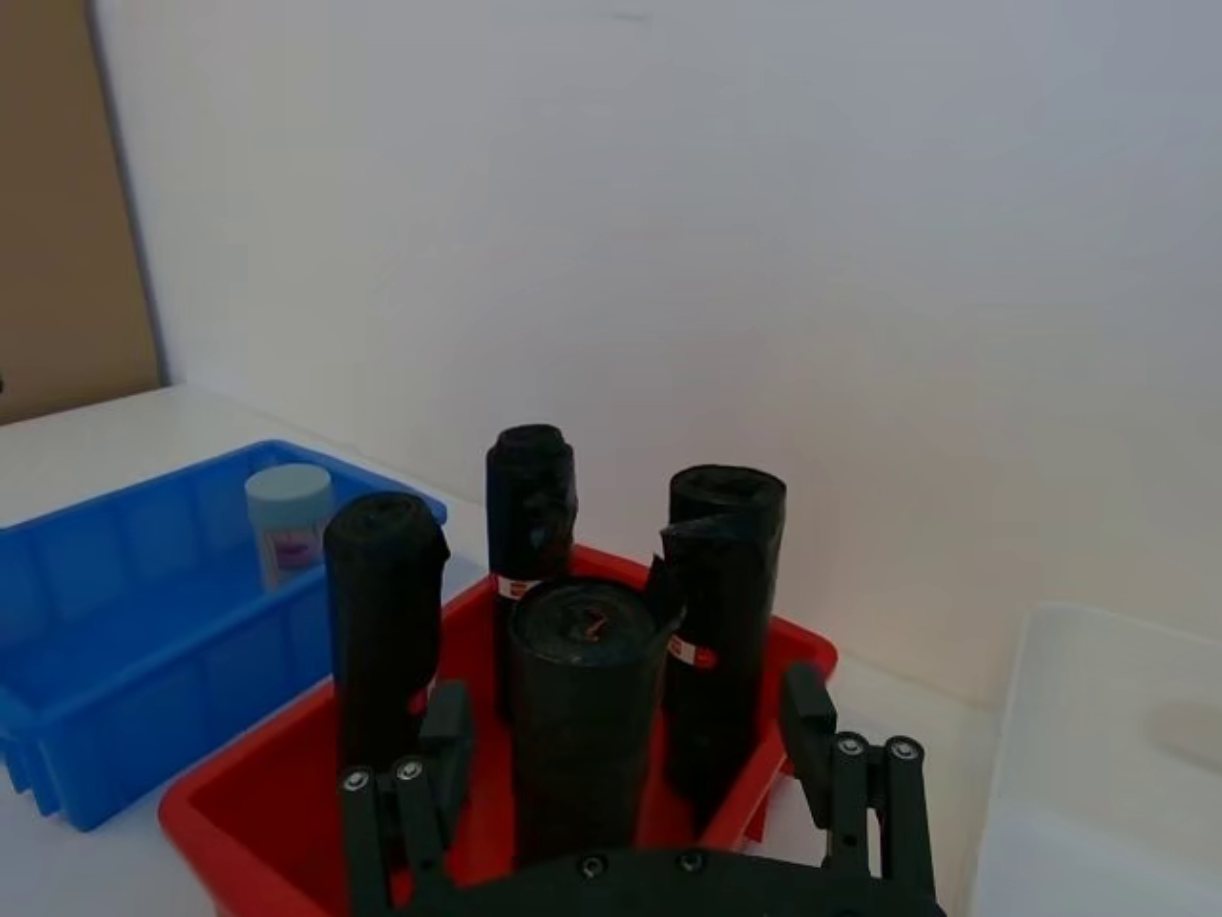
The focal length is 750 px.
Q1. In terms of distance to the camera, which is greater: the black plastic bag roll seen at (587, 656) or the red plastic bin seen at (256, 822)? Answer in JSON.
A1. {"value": "red plastic bin"}

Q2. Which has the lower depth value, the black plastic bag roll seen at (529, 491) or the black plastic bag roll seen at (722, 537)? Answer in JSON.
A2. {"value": "black plastic bag roll seen at (722, 537)"}

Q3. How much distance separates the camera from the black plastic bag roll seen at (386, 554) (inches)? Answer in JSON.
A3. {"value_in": 9.9}

